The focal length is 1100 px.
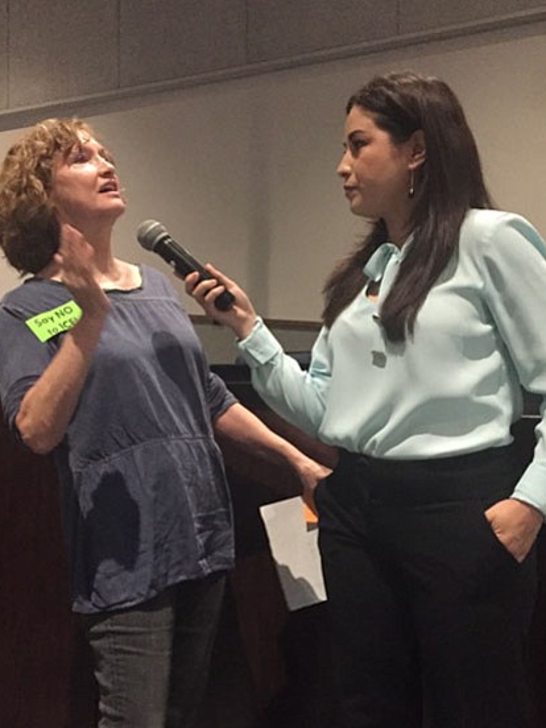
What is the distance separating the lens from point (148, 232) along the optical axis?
160cm

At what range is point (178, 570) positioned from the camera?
5.00 feet

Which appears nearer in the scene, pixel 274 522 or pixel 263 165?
pixel 274 522

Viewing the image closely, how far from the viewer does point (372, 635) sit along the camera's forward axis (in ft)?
4.69

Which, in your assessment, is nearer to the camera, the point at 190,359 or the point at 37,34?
the point at 190,359

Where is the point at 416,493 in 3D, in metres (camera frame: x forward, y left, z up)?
(1.38, -0.18, -0.16)

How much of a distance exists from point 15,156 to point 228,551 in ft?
2.16

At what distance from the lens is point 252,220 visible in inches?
196

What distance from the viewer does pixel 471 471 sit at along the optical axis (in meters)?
1.37

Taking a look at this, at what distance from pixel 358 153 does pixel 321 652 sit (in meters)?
0.88

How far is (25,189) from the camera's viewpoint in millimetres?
1596

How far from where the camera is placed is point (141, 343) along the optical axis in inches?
62.0

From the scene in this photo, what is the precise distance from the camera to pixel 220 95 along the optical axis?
5037 millimetres

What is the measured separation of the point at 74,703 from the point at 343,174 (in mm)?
1286

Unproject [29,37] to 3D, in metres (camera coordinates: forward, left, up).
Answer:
(5.63, 1.22, 1.64)

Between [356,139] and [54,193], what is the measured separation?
44cm

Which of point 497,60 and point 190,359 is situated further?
point 497,60

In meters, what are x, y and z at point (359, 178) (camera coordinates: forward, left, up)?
(1.47, -0.11, 0.24)

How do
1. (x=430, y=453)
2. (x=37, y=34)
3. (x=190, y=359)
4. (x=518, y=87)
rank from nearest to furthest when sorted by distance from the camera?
(x=430, y=453) < (x=190, y=359) < (x=518, y=87) < (x=37, y=34)

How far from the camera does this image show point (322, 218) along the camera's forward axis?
4779mm

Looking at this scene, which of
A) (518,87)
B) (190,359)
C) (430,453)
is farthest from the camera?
(518,87)

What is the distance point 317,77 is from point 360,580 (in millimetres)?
3656

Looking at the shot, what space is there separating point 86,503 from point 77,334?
26cm
